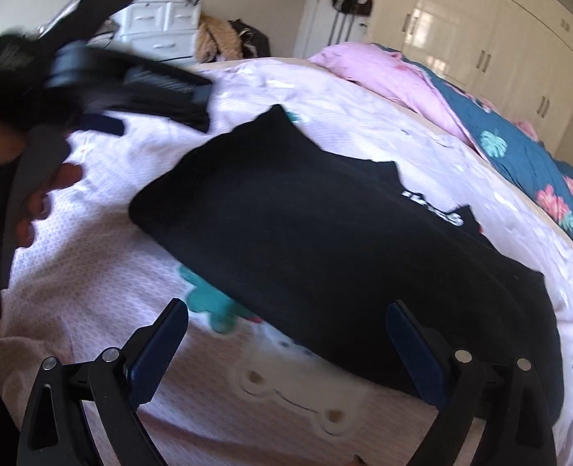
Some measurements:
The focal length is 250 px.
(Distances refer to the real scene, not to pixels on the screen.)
**How far from the spot at x=192, y=418 is the spot at x=294, y=25? Tell me briefly.**
roughly 3568 millimetres

**Please determine whether the spot at x=310, y=251 is closer to the camera than the spot at x=197, y=92.**
No.

**Find the distance between the spot at x=127, y=217 and the camera. Answer in a sentence.**
The spot at x=127, y=217 sits about 166 millimetres away.

**Which sits closer to the camera, the spot at x=294, y=25 or the spot at x=285, y=165, in this frame? Tell me briefly.**
Should be the spot at x=285, y=165.

**Work out how far the spot at x=192, y=418 is from the camera's viewpoint. Tell me briefly.**
88 millimetres.

